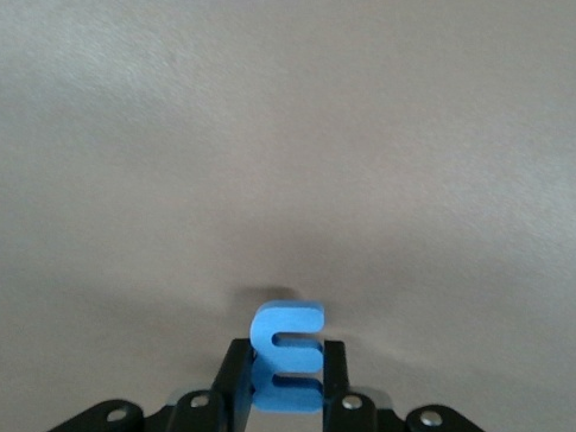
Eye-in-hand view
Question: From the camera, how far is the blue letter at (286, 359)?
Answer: 145 mm

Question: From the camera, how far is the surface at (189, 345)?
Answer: 173 mm

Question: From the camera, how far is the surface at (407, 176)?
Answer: 166 mm

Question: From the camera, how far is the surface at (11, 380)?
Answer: 175 mm

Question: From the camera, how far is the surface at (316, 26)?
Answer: 160 mm

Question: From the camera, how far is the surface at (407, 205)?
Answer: 167 mm

